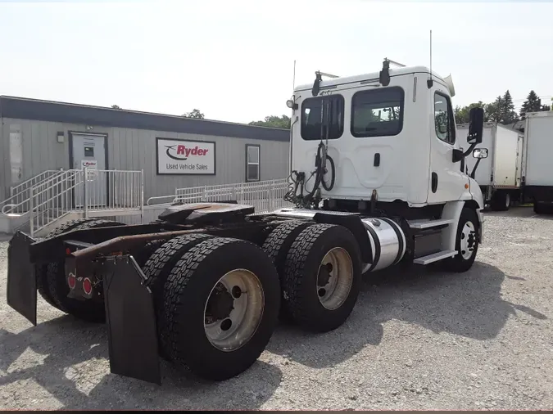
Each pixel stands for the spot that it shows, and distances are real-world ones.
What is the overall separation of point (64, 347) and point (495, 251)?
27.6 ft

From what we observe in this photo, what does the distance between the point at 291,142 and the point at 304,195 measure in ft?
2.90

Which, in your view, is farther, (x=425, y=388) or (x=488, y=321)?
(x=488, y=321)

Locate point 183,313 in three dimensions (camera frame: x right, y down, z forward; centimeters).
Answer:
(-63, 72, 307)

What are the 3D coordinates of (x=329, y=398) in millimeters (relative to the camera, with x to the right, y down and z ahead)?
(376, 1358, 3236)

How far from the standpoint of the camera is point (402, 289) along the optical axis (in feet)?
20.9

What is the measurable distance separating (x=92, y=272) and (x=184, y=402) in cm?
113

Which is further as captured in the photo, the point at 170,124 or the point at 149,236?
the point at 170,124

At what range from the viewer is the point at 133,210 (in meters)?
12.8

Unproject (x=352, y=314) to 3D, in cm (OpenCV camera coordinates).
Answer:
(86, 122, 518)

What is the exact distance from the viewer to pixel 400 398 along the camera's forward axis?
3275 millimetres

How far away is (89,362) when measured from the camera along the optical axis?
378cm

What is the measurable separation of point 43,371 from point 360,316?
3.16 metres

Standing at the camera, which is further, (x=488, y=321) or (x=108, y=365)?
(x=488, y=321)

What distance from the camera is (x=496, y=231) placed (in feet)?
41.2

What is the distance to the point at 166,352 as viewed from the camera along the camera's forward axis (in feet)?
10.4

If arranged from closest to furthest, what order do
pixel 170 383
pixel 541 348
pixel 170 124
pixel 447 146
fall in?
pixel 170 383 < pixel 541 348 < pixel 447 146 < pixel 170 124

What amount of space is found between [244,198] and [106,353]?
10651 millimetres

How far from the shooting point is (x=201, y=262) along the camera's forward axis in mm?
3260

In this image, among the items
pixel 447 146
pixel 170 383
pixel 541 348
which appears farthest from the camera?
pixel 447 146

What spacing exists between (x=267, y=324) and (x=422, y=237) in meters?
3.49

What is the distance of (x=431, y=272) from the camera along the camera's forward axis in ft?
24.5

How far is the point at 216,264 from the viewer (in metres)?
3.32
